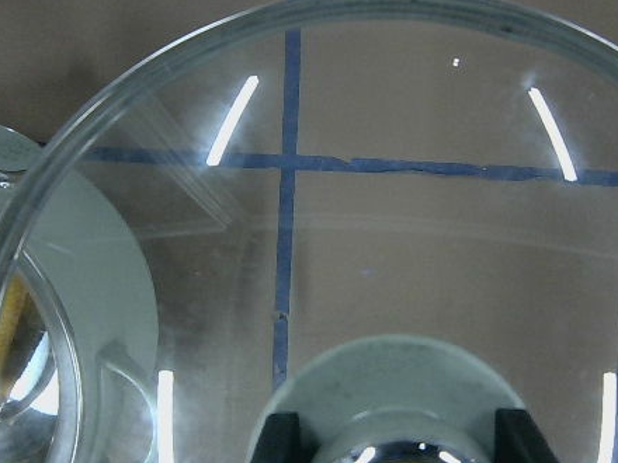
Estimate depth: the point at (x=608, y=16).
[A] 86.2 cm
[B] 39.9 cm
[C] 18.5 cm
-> [B] 39.9 cm
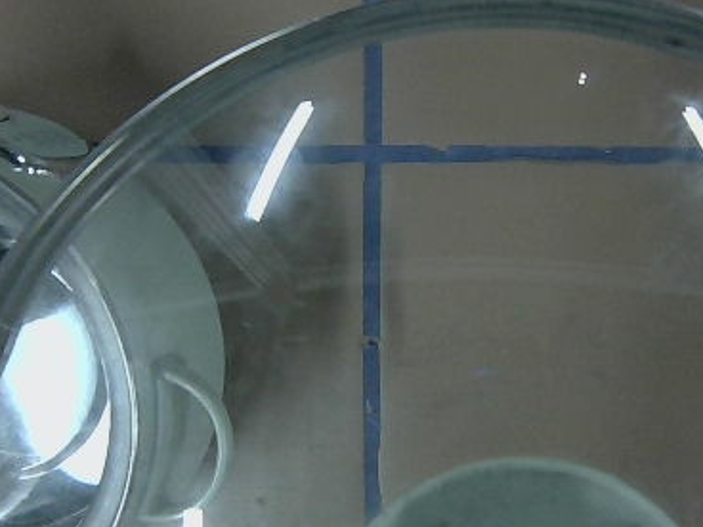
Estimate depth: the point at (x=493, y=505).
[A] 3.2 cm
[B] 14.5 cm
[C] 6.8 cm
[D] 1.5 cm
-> [B] 14.5 cm
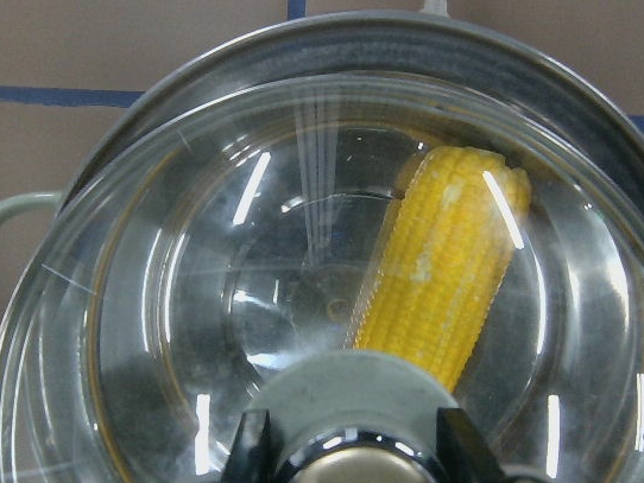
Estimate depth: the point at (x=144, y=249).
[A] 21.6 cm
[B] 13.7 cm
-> [A] 21.6 cm
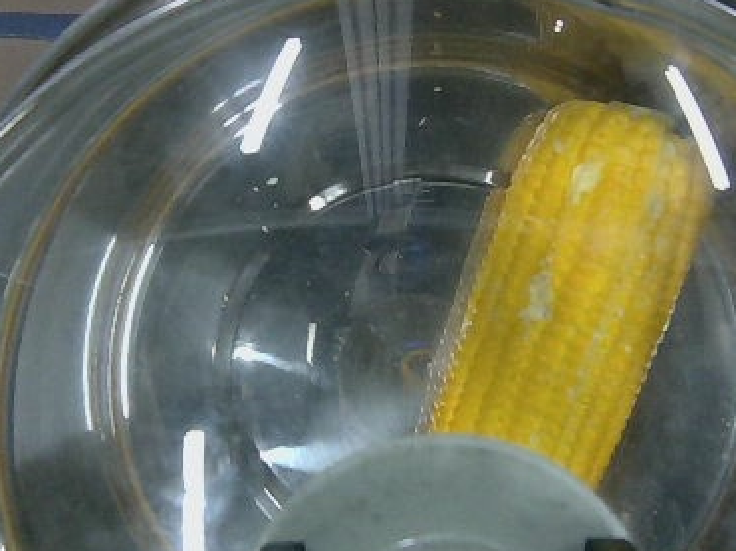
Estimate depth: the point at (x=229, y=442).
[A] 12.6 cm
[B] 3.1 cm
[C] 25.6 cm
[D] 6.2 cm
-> [C] 25.6 cm
